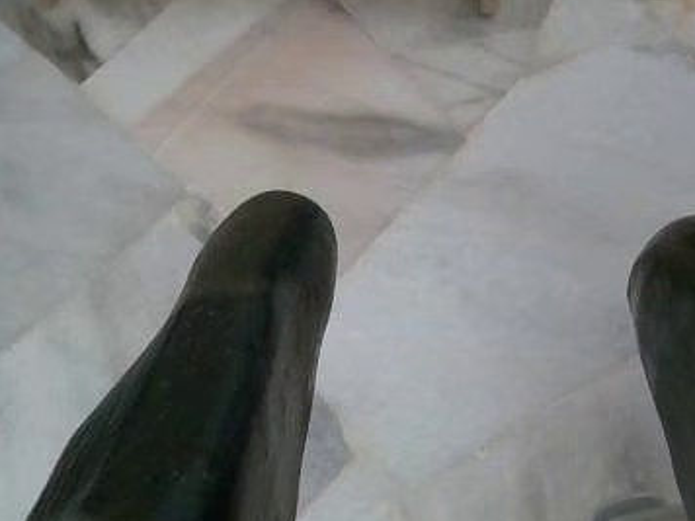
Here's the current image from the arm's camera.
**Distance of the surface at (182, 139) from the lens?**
I'd say 0.862 m.

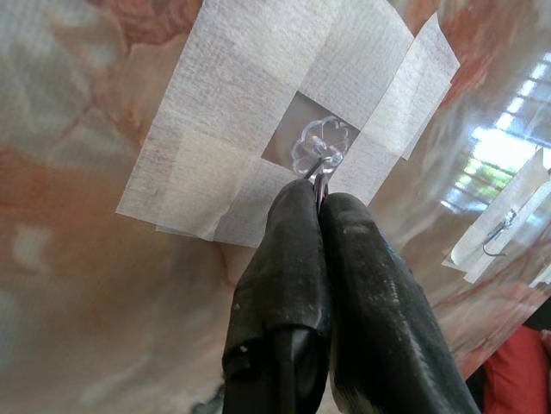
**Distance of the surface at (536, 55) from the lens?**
I'd say 0.158 m.

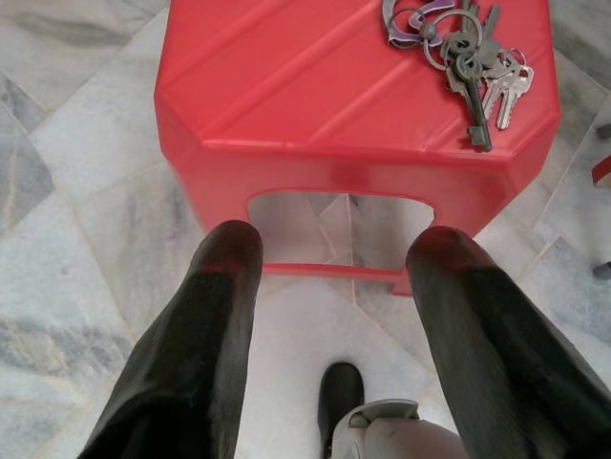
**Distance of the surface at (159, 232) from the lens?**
I'd say 0.668 m.

